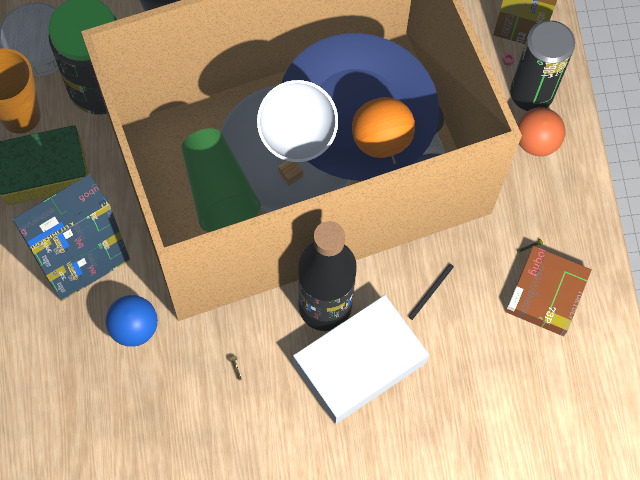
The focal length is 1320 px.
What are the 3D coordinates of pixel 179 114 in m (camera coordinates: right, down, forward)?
(-0.166, -0.148, 1.554)

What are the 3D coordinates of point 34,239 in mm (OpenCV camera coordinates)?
(-286, -1, 1317)

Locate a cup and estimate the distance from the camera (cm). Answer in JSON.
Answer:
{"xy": [11, 82], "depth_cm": 152.4}

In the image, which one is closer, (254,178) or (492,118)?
(492,118)

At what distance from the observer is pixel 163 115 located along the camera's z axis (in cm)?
155.3

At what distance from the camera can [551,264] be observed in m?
1.47

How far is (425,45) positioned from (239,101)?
229 mm

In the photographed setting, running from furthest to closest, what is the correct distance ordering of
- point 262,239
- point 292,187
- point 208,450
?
point 292,187 → point 208,450 → point 262,239

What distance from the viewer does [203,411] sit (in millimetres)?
1438

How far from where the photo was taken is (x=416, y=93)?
4.707 ft

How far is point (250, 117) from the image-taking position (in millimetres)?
1533

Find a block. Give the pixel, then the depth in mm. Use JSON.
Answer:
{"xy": [290, 172], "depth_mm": 1505}

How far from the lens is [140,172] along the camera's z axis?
1.53 meters

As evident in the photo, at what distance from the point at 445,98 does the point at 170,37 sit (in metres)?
0.33

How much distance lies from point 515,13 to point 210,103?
37.4cm

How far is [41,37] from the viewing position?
5.086 ft

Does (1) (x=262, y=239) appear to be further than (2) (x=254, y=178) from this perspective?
No

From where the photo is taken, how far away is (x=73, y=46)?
141.9 cm

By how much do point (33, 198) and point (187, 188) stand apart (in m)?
0.18
